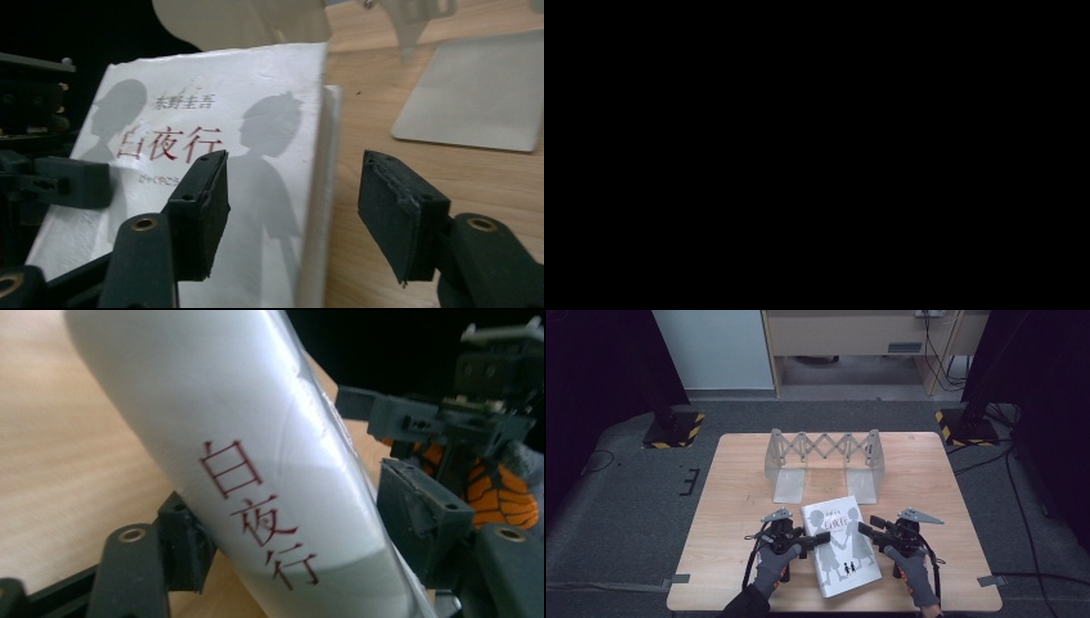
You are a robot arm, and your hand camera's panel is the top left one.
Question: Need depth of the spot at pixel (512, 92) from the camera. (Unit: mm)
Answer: 190 millimetres

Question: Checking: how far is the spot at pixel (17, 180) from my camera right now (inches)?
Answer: 6 inches

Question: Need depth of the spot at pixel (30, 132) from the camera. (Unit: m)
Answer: 0.20 metres

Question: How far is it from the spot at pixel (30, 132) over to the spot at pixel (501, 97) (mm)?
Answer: 329 millimetres

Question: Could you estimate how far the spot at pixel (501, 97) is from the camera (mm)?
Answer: 191 millimetres

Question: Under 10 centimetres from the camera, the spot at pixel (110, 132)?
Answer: no

